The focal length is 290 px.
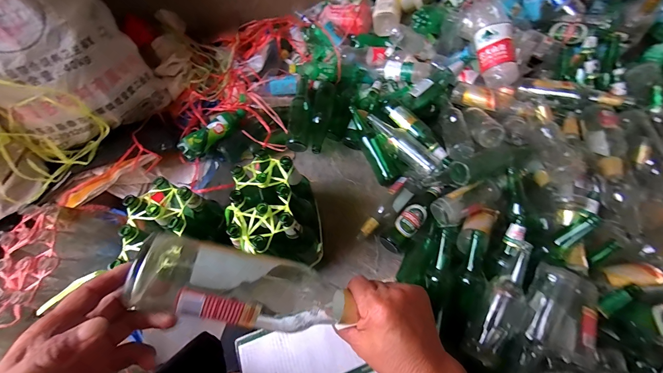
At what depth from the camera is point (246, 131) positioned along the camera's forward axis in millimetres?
882

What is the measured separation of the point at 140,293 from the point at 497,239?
0.728 m

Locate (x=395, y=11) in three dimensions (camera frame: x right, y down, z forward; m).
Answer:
(0.208, -0.566, 0.929)

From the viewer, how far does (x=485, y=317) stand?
0.590m

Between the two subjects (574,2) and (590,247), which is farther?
(574,2)

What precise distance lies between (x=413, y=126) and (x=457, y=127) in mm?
135

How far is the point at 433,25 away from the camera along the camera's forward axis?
923 millimetres

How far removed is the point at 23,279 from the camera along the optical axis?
546 mm

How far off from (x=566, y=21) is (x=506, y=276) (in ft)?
2.733

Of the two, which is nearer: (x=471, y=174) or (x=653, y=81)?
(x=471, y=174)

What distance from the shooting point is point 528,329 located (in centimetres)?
54.7

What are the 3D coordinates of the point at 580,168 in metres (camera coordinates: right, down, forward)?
(0.563, -0.041, 0.652)

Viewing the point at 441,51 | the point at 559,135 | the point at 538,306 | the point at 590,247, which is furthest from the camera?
the point at 441,51

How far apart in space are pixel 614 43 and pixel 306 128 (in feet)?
3.180

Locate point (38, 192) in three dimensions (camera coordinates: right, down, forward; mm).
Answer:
(-745, 15, 730)

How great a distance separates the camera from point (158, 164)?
86.1cm

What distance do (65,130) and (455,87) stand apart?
108.9 cm

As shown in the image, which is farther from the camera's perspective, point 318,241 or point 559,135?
point 559,135

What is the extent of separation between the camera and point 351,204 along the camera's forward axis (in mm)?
877

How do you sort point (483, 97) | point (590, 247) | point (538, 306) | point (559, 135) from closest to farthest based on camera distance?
point (538, 306) < point (590, 247) < point (559, 135) < point (483, 97)

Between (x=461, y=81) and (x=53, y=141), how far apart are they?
3.757ft

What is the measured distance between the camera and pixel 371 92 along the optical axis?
94.4 centimetres

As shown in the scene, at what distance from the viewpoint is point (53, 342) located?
201 millimetres
